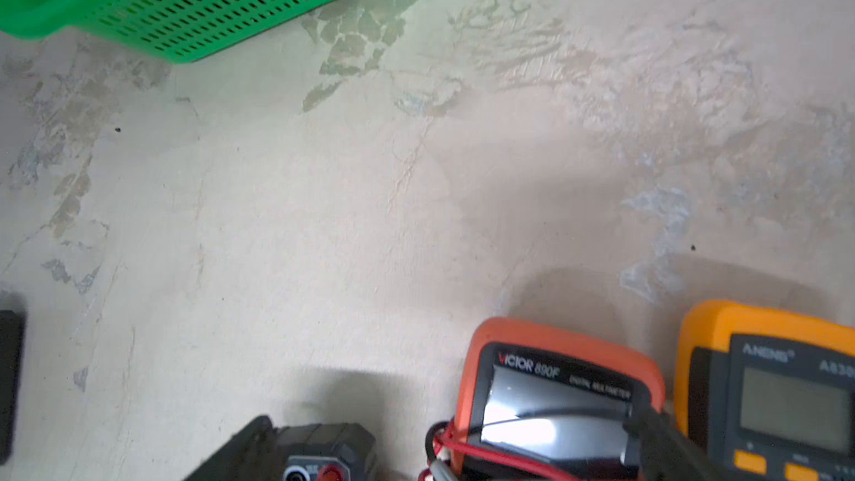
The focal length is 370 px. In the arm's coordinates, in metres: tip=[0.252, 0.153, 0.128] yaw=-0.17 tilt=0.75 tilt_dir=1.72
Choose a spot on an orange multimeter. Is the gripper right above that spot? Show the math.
Orange multimeter: pixel (553, 386)
Going straight down, the gripper lands at: (502, 394)
Offset right in the image ≈ 0.022 m
Offset up in the image ≈ 0.005 m
Image right, in the arm's axes = (cos(yaw), sin(yaw)) = (cos(-0.17), sin(-0.17)) = (0.986, -0.169)
Image up, in the arm's axes = (-sin(yaw), cos(yaw)) = (0.169, 0.986)
Move = offset right × image right + offset up × image up = 0.022 × (0.986, -0.169) + 0.005 × (0.169, 0.986) = (0.023, 0.001) m
Goal = tip + move = (0.252, 0.153) + (0.023, 0.001) = (0.275, 0.154) m
Distance to move = √(0.023² + 0.001²) = 0.023 m
Lined up (within 0.02 m)? 0.023 ≥ 0.02, so no
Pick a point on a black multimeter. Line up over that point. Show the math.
Black multimeter: pixel (791, 388)
Going straight down, the gripper lands at: (502, 394)
Offset right in the image ≈ 0.107 m
Offset up in the image ≈ 0.007 m
Image right, in the arm's axes = (cos(yaw), sin(yaw)) = (cos(-0.17), sin(-0.17)) = (0.986, -0.169)
Image up, in the arm's axes = (-sin(yaw), cos(yaw)) = (0.169, 0.986)
Move = offset right × image right + offset up × image up = 0.107 × (0.986, -0.169) + 0.007 × (0.169, 0.986) = (0.107, -0.011) m
Goal = tip + move = (0.252, 0.153) + (0.107, -0.011) = (0.359, 0.142) m
Distance to move = √(0.107² + (-0.011)²) = 0.108 m
Already lined up (within 0.02 m)? 0.108 ≥ 0.02, so no
